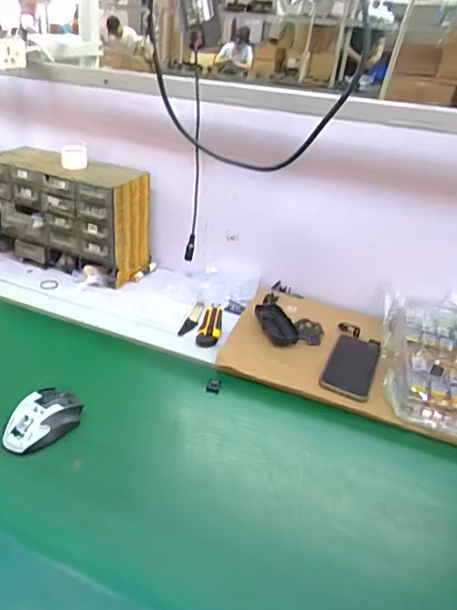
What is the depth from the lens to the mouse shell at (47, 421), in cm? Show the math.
Opposite edges: (2, 446), (75, 395)
Physical size across the view ≈ 12.1 cm
Size in pixels = √((75 - 2)² + (446 - 395)²) = 89 px
Focal length ≈ 500 px
Depth = focal length · physical size / size in pixels = 500 · 12.1 / 89 = 68.0 cm
